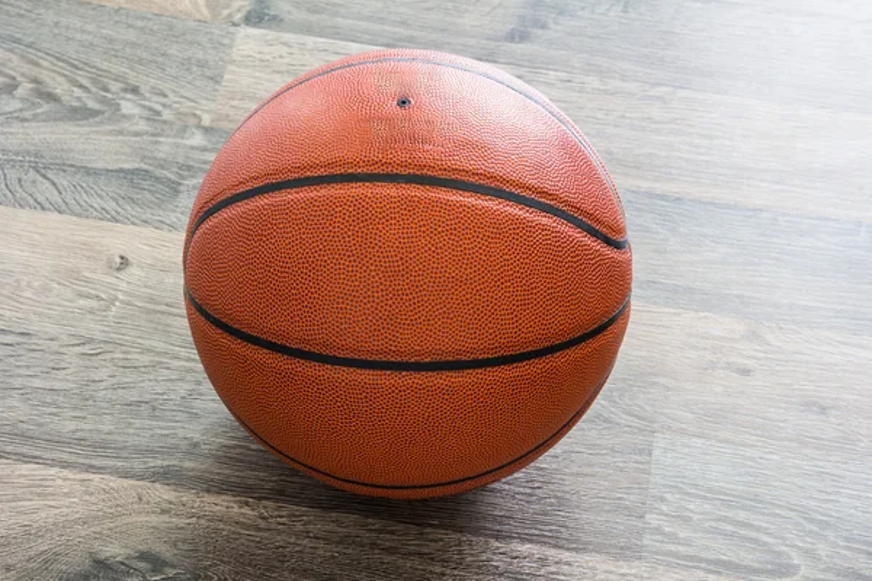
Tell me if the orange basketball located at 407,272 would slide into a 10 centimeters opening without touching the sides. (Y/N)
N.

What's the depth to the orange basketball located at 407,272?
78.0 centimeters.

